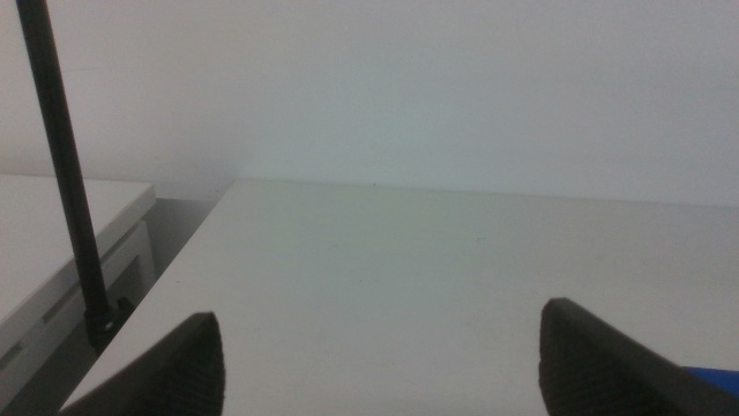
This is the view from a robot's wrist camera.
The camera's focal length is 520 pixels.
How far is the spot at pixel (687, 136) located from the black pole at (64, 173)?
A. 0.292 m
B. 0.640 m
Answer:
B
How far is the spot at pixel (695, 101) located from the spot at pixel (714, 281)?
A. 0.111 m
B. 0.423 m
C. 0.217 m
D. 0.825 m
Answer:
C
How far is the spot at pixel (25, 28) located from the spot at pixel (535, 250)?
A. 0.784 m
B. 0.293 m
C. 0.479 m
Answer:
C
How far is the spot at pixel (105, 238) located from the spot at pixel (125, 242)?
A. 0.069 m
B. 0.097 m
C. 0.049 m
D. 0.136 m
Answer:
C
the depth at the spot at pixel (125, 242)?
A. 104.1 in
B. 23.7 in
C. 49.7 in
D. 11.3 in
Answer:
B
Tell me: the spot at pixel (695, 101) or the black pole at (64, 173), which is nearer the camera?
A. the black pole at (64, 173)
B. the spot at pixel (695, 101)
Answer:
A
